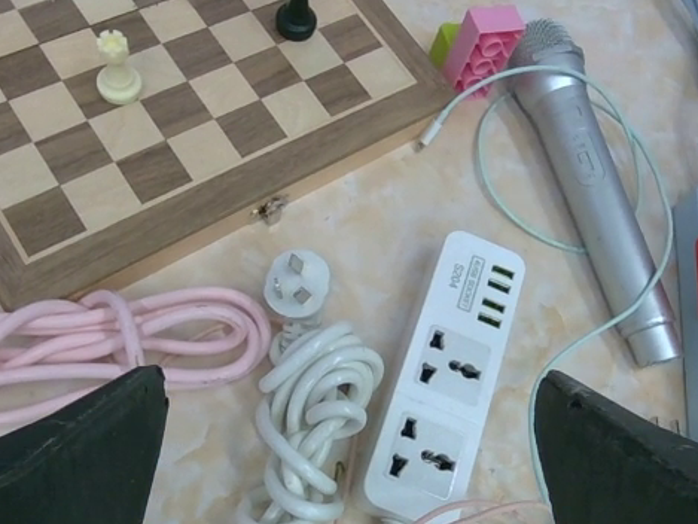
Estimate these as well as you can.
Input: Is the strip of image to the left of the chessboard at (90, 188) narrower than the strip to its right?
Output: Yes
Input: Say someone nudges the chessboard at (90, 188) straight toward the middle of the picture. Would it slide left or right?
Output: Right
